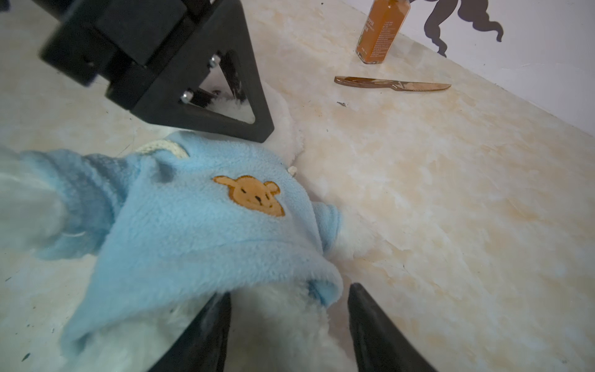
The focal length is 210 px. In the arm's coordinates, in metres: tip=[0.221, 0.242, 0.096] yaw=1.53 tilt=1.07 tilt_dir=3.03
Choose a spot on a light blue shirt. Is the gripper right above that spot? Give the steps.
Light blue shirt: pixel (178, 243)
Where the gripper would land: (273, 310)
Offset right in the picture ≈ -0.045 m
Offset up in the picture ≈ 0.014 m
Picture right, in the arm's axes = (cos(yaw), sin(yaw)) = (cos(1.53), sin(1.53)) = (0.041, 0.999)
Picture up, in the arm's axes = (-sin(yaw), cos(yaw)) = (-0.999, 0.041)
Move = offset right * picture right + offset up * picture up = -0.045 * (0.041, 0.999) + 0.014 * (-0.999, 0.041) = (-0.016, -0.044) m
Target = tip + move = (0.221, 0.242) + (-0.016, -0.044) = (0.205, 0.198) m
Distance to move = sqrt((-0.016)^2 + (-0.044)^2) = 0.047 m
Lined up (within 0.02 m)? 0.047 >= 0.02, so no
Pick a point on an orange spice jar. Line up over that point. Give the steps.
Orange spice jar: pixel (376, 37)
Where the gripper would land: (273, 310)
Offset right in the picture ≈ 0.150 m
Offset up in the picture ≈ 0.342 m
Picture right, in the arm's axes = (cos(yaw), sin(yaw)) = (cos(1.53), sin(1.53)) = (0.041, 0.999)
Picture up, in the arm's axes = (-sin(yaw), cos(yaw)) = (-0.999, 0.041)
Move = offset right * picture right + offset up * picture up = 0.150 * (0.041, 0.999) + 0.342 * (-0.999, 0.041) = (-0.336, 0.164) m
Target = tip + move = (0.221, 0.242) + (-0.336, 0.164) = (-0.115, 0.406) m
Distance to move = sqrt((-0.336)^2 + 0.164^2) = 0.374 m
Lined up before the move (within 0.02 m)? 0.374 >= 0.02, so no
